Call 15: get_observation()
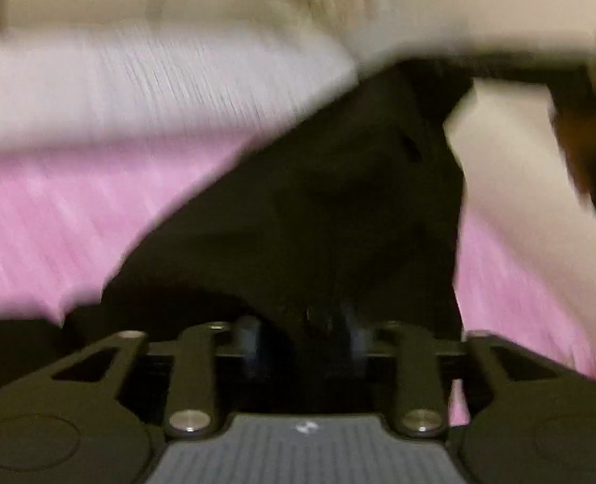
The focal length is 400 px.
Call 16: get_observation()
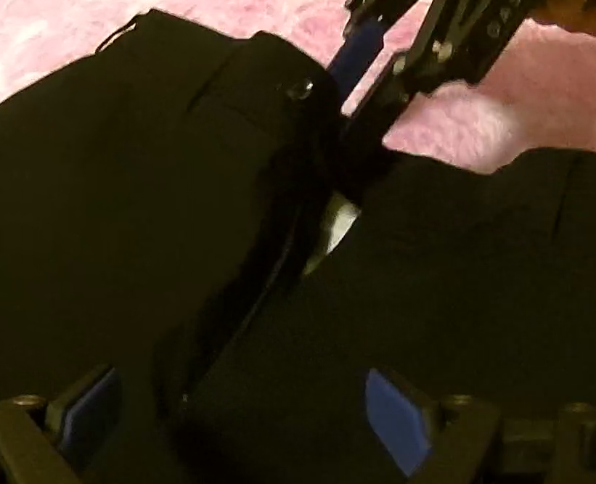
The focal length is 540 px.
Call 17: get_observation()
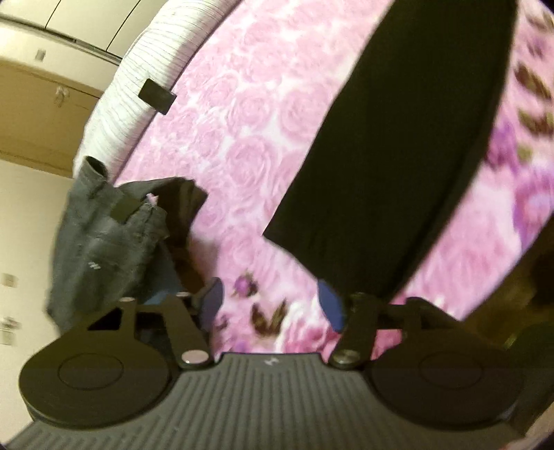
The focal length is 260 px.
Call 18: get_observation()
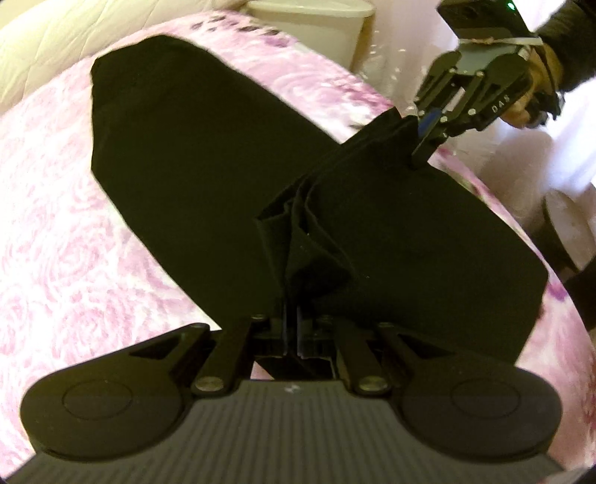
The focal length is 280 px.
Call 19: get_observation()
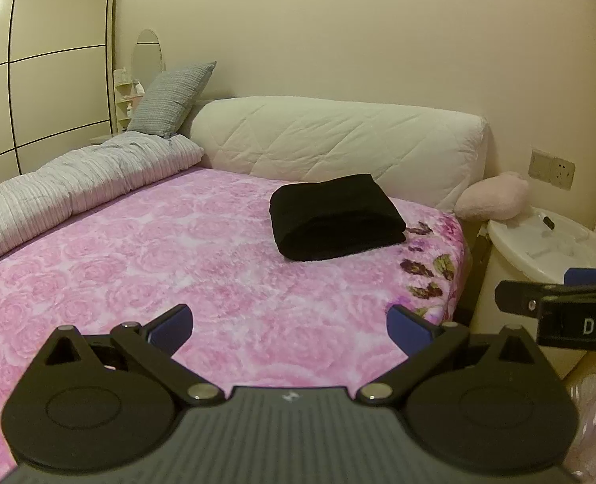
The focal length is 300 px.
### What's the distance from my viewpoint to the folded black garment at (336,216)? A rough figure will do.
It's 0.37 metres away.

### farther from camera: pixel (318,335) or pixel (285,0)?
I think pixel (285,0).

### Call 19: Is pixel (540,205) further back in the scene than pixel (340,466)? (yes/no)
Yes

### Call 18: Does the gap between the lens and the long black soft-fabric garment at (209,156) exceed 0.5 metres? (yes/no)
No

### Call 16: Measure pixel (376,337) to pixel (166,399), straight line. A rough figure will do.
It comes to 0.09 metres.

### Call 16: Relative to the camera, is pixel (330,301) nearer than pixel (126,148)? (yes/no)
Yes

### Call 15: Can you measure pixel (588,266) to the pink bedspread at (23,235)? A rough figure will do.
Close to 1.28 metres.

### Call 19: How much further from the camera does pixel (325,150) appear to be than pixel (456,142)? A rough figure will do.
Approximately 0.09 metres.

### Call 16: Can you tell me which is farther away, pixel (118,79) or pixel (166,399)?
Farther: pixel (118,79)

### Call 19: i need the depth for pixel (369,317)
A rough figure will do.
Pixel (369,317) sits about 0.29 metres away.

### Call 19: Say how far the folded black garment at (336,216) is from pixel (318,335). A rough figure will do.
0.16 metres or so.

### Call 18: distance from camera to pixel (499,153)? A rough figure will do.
Its depth is about 0.67 metres.

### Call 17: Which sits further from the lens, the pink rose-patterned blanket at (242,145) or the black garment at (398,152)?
The pink rose-patterned blanket, by depth.

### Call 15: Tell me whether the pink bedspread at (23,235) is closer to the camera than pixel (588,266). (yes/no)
Yes

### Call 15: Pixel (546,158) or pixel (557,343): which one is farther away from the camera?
Farther: pixel (546,158)

